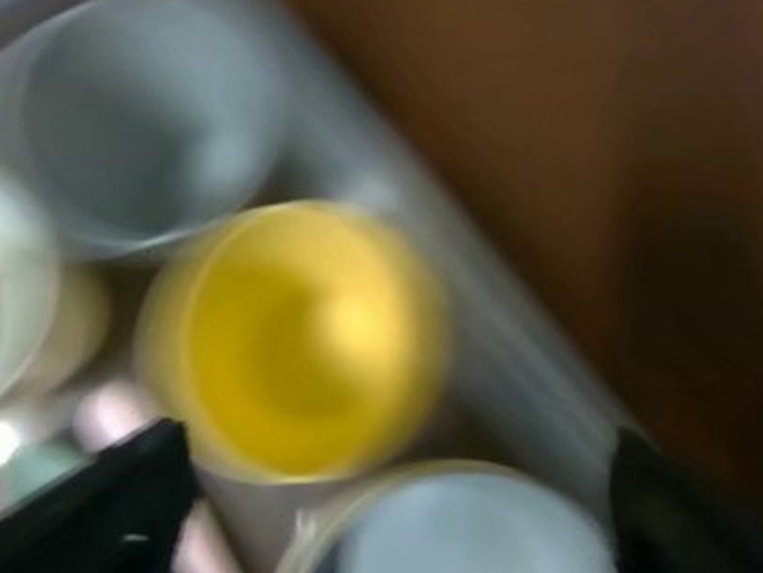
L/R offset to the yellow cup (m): left: 0.029
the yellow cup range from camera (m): 0.182
